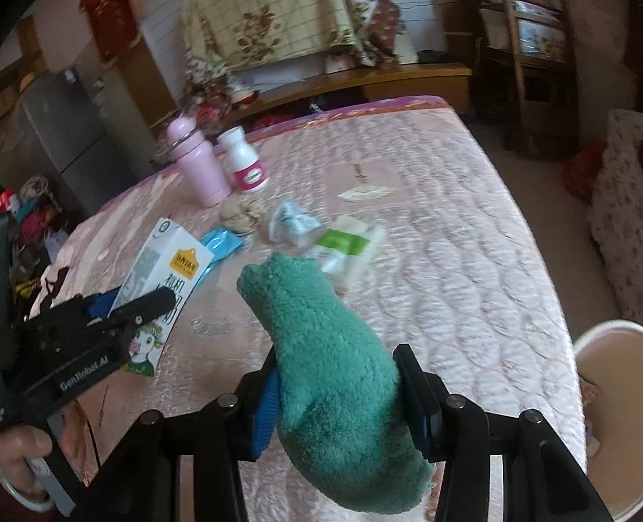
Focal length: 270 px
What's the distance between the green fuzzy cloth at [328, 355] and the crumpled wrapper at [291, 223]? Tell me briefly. Looks like 8.5 inches.
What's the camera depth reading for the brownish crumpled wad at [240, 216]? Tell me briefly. About 13.0 inches from the camera.
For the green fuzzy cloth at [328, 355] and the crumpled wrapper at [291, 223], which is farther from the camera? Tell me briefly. The crumpled wrapper is further.
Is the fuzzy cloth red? No, the fuzzy cloth is green.
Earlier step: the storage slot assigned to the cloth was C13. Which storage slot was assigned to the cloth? Slot C13.
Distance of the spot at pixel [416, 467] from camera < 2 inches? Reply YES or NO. NO
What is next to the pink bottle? A white bottle with a pink label is next to it.
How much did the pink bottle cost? Can't tell from the photo.
